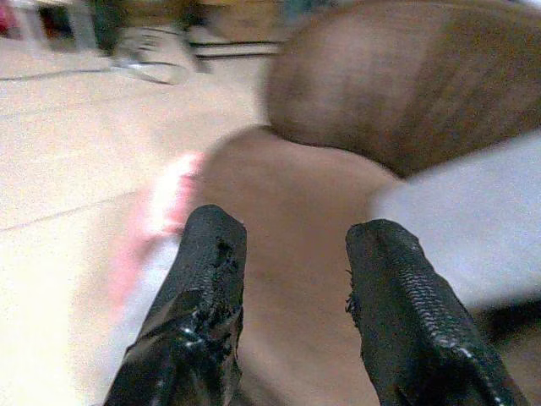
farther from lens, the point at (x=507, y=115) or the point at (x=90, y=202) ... the point at (x=90, y=202)
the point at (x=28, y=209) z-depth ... 40.8 inches
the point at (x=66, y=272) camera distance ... 36.5 inches
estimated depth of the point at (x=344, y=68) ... 29.0 inches
